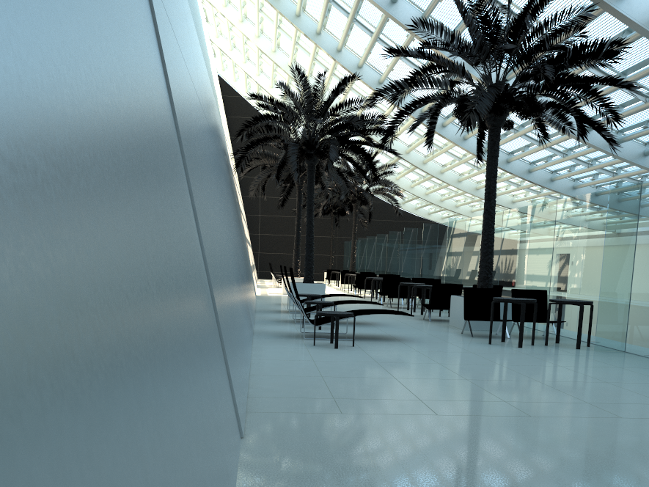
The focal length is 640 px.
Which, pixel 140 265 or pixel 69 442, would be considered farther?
pixel 140 265

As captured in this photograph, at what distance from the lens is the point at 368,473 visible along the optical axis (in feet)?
12.1

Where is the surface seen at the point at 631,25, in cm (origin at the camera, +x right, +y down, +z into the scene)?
(597, -417, 1346)

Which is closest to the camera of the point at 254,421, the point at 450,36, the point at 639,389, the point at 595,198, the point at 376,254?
the point at 254,421

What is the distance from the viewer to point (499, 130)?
44.4ft

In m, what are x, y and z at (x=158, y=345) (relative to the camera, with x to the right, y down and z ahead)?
(-0.53, 0.32, 2.01)

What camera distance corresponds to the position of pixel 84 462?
1073 millimetres

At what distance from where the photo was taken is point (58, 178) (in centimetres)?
134

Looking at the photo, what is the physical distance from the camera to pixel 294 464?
12.5 feet

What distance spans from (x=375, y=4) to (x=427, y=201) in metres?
19.8

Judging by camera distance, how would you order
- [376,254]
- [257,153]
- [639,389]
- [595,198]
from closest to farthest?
[639,389] → [595,198] → [257,153] → [376,254]

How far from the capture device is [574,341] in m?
11.5

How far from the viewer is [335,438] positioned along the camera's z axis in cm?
443

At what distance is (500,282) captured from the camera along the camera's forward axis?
15728 millimetres

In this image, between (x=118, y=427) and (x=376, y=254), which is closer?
(x=118, y=427)

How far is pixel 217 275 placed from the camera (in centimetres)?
509

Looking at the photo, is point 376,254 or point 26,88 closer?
point 26,88

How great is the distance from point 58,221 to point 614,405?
5976 millimetres

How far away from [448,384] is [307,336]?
14.3 feet

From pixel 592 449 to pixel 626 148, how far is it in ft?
56.7

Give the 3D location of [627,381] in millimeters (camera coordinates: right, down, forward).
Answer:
(3548, 1605, 7415)

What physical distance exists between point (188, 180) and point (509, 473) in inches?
110

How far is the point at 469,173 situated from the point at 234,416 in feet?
89.7
